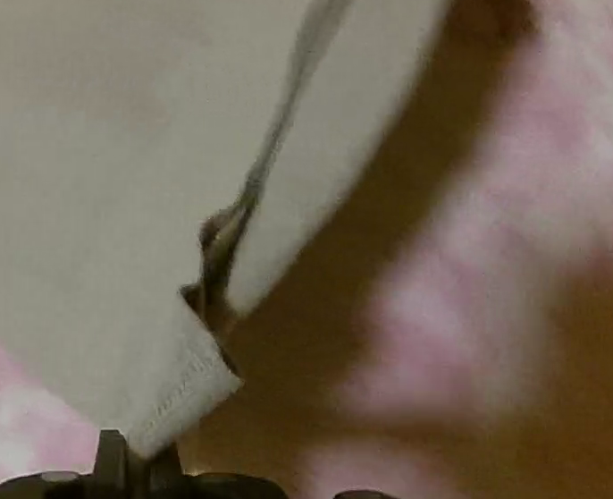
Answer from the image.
what's the real distance point column 508, row 247 to point column 185, row 14
0.172 m
Depth of point column 432, row 190 from the viewer?
0.252 m
How far into the scene is point column 185, row 14, counting from the camera?
0.289 m
Calculate the distance from point column 88, row 165 to point column 592, row 130.
0.214 m
Out of point column 508, row 247 and point column 88, row 165, which one is the farther away?
Point column 88, row 165
